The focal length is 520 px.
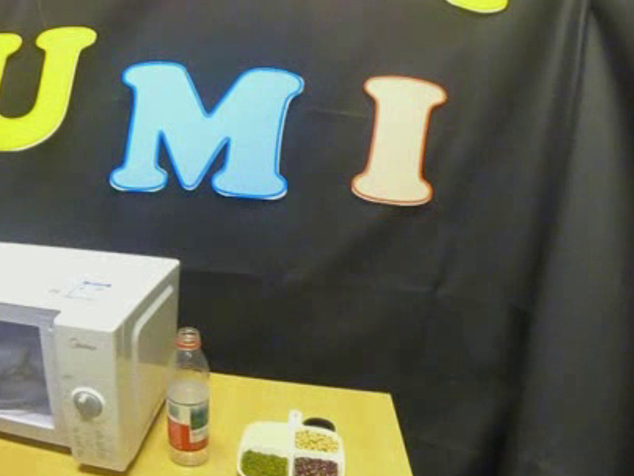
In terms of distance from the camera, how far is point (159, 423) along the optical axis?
2.333ft

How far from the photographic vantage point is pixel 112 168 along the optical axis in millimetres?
932

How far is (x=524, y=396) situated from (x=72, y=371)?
0.789m

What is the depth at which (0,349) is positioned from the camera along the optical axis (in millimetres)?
777

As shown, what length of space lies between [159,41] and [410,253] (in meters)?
0.705

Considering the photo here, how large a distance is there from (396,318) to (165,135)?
61.3 cm

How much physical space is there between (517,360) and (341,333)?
0.377 metres

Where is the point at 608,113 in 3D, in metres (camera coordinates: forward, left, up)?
(0.864, -0.561, 0.314)

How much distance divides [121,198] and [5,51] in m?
0.494

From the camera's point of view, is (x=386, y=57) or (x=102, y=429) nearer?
(x=102, y=429)

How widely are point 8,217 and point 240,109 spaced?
1.739 feet

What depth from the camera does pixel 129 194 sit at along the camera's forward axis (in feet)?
3.087

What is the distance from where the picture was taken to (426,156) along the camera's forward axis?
0.977 m

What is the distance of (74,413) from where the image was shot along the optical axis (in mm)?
546

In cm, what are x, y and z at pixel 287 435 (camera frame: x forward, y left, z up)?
(69.5, 4.6, -33.0)

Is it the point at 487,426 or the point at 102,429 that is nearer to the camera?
the point at 102,429

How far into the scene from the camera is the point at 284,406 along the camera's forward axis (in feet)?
2.688

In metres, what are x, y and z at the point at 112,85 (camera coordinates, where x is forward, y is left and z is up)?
(0.916, 0.401, 0.364)

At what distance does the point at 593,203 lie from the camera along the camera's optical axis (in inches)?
33.15

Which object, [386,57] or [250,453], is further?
[386,57]

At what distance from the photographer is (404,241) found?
98.4cm
